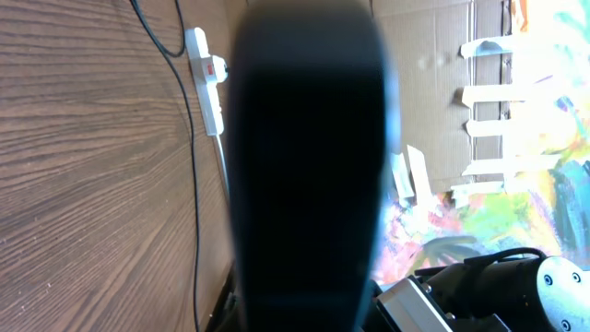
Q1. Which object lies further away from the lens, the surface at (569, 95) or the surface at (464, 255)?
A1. My answer is the surface at (464, 255).

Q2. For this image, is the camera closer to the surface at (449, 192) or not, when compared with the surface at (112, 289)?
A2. no

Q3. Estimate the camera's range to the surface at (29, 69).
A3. I'd estimate 23.1 centimetres.

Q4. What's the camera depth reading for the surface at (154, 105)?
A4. Its depth is about 41.5 centimetres.

